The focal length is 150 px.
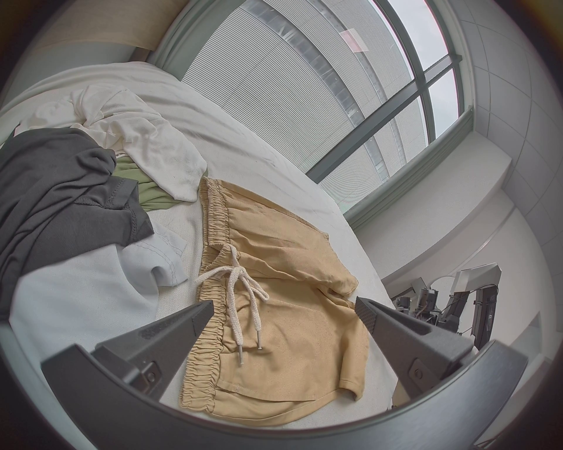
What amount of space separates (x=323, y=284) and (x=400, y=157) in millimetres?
1951

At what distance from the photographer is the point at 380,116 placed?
3.423 feet

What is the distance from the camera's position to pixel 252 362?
0.421ft

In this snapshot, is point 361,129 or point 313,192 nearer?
point 313,192

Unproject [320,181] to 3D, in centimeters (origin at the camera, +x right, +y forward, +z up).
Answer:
(39.3, 146.2, 43.4)

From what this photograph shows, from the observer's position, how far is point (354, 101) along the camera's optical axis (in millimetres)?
1001

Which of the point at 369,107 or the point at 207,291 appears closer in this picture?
the point at 207,291

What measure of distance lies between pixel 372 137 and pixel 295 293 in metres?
1.592

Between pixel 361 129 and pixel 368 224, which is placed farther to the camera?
pixel 368 224

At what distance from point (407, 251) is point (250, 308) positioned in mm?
2089

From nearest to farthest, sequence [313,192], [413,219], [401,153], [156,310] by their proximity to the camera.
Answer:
[156,310], [313,192], [401,153], [413,219]

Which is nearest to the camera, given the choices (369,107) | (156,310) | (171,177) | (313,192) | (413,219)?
(156,310)

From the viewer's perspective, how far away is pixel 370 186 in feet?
5.356

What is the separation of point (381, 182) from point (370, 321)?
204.5 centimetres

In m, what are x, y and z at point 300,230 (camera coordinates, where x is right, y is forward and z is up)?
(0.056, 0.440, -0.015)

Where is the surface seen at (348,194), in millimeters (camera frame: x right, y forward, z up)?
(773, 1655, 357)

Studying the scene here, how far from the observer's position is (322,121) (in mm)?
1105

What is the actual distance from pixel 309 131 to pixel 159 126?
4.061ft

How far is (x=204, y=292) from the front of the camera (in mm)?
145

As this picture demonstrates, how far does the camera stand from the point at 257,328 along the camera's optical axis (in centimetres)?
14.7

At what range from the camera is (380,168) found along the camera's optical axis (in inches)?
58.30

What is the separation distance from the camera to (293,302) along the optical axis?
24.1 centimetres

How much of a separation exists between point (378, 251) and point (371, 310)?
2087 mm
